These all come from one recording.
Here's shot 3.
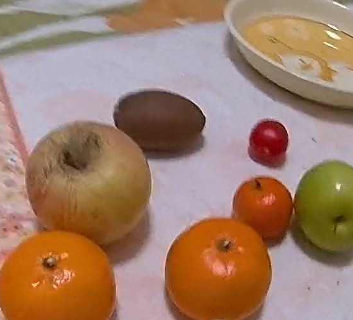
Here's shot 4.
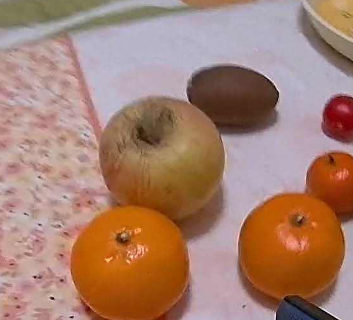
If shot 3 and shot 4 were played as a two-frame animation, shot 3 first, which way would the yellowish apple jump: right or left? Right
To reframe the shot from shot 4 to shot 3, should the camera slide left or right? Right
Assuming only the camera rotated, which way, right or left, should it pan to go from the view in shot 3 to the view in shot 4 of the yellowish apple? Left
